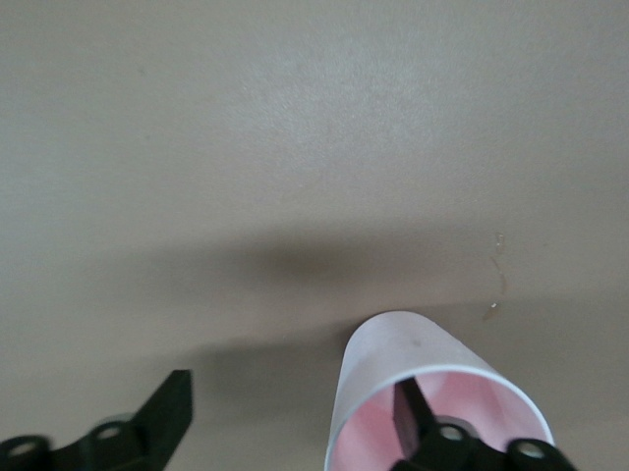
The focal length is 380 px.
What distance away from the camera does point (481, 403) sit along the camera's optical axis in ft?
0.605

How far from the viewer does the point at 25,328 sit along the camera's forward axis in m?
0.208

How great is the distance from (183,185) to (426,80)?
131 mm

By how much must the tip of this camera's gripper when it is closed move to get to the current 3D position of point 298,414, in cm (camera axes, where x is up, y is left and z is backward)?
(-3.6, 0.1, -4.9)

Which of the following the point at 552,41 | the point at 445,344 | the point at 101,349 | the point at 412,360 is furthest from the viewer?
the point at 101,349

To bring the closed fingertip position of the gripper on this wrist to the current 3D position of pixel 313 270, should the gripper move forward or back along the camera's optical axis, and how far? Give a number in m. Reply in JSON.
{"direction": "forward", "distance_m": 0.036}

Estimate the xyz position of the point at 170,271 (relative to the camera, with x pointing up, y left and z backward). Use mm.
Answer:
(-17, 78, -201)

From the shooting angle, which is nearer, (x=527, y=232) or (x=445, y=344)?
(x=445, y=344)

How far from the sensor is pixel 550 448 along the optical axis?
0.098m

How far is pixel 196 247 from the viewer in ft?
0.654

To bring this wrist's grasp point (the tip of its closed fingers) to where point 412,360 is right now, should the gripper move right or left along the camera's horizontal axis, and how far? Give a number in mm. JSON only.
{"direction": "right", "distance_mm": 45}

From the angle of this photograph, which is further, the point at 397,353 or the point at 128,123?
the point at 128,123

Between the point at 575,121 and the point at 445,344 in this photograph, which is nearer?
the point at 445,344

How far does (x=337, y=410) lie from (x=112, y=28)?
0.660 ft

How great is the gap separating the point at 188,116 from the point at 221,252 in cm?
7.1

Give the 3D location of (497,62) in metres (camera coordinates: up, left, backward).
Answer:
(0.086, -0.087, -0.182)

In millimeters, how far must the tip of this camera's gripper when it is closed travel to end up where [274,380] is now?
51

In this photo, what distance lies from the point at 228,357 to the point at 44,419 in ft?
0.376

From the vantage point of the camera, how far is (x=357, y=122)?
0.188 metres

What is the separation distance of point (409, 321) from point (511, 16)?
154 mm

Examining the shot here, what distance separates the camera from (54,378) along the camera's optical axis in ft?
0.698

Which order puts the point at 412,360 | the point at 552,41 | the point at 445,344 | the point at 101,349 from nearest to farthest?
the point at 412,360 < the point at 445,344 < the point at 552,41 < the point at 101,349

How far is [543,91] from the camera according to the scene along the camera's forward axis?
0.603 ft

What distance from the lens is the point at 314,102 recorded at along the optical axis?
18.6 centimetres

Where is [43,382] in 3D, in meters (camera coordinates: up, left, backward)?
(-0.081, 0.155, -0.213)

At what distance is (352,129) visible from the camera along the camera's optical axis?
188 mm

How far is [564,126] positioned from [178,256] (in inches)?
8.12
